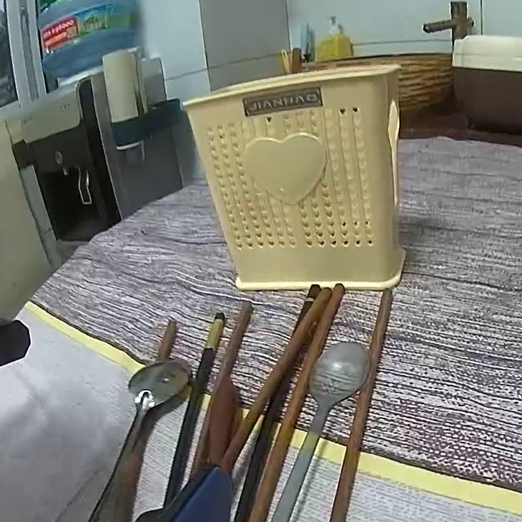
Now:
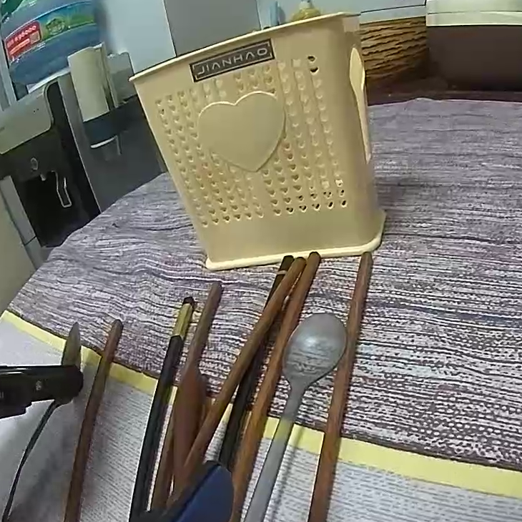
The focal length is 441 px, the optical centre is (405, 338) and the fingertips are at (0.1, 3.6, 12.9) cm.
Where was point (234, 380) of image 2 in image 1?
[266, 394]
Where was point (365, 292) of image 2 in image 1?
[385, 325]
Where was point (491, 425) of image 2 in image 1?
[490, 450]
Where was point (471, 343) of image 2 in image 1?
[477, 379]
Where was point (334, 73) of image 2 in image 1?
[374, 125]
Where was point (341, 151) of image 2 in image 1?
[373, 196]
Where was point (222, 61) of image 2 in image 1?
[273, 101]
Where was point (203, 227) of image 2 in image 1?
[237, 250]
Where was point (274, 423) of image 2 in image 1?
[301, 435]
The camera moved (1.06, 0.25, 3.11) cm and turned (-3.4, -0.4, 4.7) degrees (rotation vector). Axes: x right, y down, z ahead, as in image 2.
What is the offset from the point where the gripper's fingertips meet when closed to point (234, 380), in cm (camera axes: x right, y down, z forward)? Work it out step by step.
Same point in image 1: (266, 394)
Lens distortion: too large to triangulate
Estimated depth ≈ 20.0 cm
Right of the camera ≈ -8.2 cm
Down from the camera ≈ 2.0 cm
From the fingertips = (right, down, depth) − fingertips = (-8.2, 2.0, 20.0) − (0.1, 3.6, 12.9) = (-8.3, -1.6, 7.1) cm
Would closing now pinch that exact spot? no
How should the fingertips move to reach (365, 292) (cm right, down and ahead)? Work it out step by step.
Same point in image 1: (385, 325)
Lens distortion: small
With the camera's turn undone = (385, 325) rotated by (3.4, 0.4, -4.7) degrees = (386, 300)
Disparity in x = 386 − 365 = 21 px
Pixels from centre = 386 − 405 = -19 px
Depth = (focal length × move right − pixels from centre × move ahead) ÷ disparity = (441 × 1.06 − (-19) × 3.11) ÷ 21 = (467.46 − (-59.09)) ÷ 21 = 526.55 ÷ 21 = 25.1 cm
Right of the camera = (x − centre x) × depth ÷ focal length = (365 − 405) × 25.1 ÷ 441 = -2.3 cm
Down from the camera = (y − centre y) × depth ÷ focal length = (292 − 338) × 25.1 ÷ 441 = -2.6 cm
From the fingertips = (right, down, depth) − fingertips = (-2.3, -2.6, 25.1) − (0.1, 3.6, 12.9) = (-2.4, -6.2, 12.2) cm
Would closing now pinch that exact spot? no
